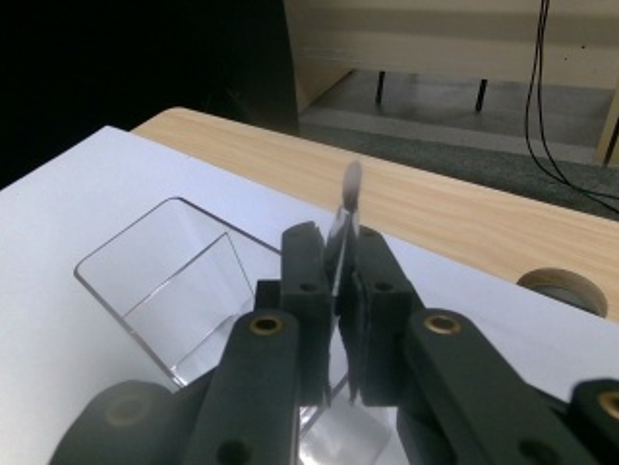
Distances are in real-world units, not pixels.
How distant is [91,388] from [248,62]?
1.23m

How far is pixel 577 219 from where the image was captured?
0.31 m

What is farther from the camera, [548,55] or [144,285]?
[548,55]

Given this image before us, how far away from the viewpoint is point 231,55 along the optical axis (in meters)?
1.33

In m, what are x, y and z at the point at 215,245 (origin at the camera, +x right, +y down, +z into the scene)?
(-0.042, 0.006, 0.188)

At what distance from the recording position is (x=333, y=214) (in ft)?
1.08

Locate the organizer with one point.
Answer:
[163, 278]

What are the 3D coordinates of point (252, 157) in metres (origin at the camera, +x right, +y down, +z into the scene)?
(-0.063, -0.081, 0.458)

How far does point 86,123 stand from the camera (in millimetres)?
1209

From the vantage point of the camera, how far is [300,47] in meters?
1.60

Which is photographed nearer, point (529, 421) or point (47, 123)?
point (529, 421)

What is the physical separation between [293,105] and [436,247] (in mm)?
1134

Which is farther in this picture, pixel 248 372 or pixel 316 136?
pixel 316 136

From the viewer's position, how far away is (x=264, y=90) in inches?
53.35

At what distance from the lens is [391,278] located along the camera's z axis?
3.19 inches

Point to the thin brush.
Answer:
(351, 188)

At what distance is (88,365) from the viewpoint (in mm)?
268

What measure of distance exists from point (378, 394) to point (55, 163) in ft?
1.77

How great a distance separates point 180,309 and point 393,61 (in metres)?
1.42
